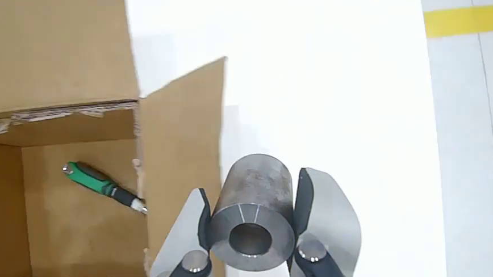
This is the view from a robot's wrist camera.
Locate the grey steel cylinder first; is the box at x=21, y=75 on its left or right side in the image?

Left

With respect to the picture, does the grey steel cylinder head down or up to reach the box at x=21, y=75?

Up

In this wrist-camera image, is the grey steel cylinder farther from the camera than the box at x=21, y=75 or closer to it?

Closer

